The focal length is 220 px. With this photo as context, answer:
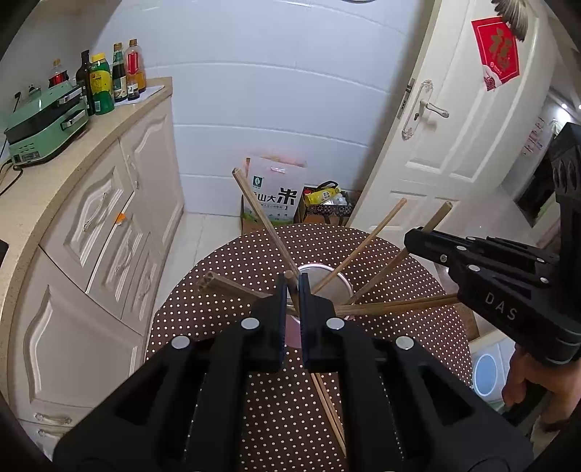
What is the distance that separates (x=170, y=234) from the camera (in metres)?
1.06

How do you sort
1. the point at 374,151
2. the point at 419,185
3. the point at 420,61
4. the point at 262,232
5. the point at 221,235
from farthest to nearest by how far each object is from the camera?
the point at 221,235 > the point at 374,151 > the point at 419,185 > the point at 420,61 > the point at 262,232

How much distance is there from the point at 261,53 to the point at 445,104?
0.72 m

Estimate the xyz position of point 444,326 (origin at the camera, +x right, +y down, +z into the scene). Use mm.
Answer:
(291, 195, 320)

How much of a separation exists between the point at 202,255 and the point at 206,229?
0.589 feet

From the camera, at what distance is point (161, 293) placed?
0.91m

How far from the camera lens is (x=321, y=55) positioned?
0.68 meters

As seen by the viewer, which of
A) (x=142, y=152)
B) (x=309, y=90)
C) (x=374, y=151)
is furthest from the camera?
(x=374, y=151)

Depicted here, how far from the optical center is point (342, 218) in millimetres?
1070

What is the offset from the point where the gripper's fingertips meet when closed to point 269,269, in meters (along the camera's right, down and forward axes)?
(-0.035, 0.039, 0.225)

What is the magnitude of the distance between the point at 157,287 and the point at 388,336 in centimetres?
99.8

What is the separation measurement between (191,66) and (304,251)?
84.8 centimetres

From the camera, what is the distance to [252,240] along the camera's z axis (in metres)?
0.39

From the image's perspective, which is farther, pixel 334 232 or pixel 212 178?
pixel 212 178

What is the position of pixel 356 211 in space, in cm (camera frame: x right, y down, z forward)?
(29.9, -5.9, 100.7)

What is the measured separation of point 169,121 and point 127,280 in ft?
2.22

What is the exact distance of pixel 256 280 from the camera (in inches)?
13.35

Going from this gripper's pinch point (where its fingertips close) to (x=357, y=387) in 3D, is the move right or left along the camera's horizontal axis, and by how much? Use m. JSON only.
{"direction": "right", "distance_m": 0.017}

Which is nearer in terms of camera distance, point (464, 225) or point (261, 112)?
point (261, 112)

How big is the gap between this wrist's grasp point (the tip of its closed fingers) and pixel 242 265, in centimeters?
23.7

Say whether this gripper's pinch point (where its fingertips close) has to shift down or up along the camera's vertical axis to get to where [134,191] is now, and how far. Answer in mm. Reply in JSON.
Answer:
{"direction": "up", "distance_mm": 150}

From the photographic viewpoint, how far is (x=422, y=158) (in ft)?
2.61

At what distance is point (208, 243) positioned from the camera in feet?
3.87

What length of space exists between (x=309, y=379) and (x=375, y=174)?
78.8cm

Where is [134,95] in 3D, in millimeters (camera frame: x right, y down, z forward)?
(-594, -485, 582)

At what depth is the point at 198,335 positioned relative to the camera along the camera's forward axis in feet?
0.86

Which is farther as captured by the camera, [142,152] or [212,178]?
[212,178]
